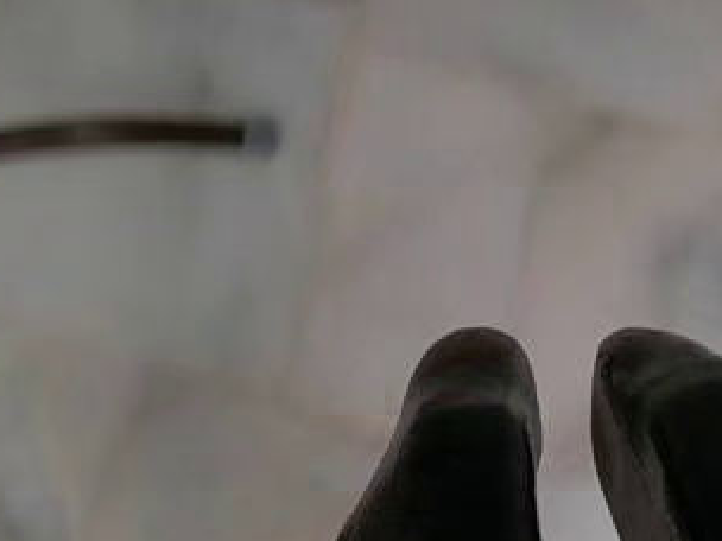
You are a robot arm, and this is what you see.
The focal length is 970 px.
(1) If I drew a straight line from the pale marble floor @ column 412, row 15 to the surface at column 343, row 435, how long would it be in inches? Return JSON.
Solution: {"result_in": 12.3}
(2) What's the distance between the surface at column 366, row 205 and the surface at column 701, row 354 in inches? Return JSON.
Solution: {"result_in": 24.2}
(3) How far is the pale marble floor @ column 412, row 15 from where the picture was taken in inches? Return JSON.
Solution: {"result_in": 28.3}
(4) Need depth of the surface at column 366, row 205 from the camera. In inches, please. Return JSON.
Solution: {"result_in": 27.4}
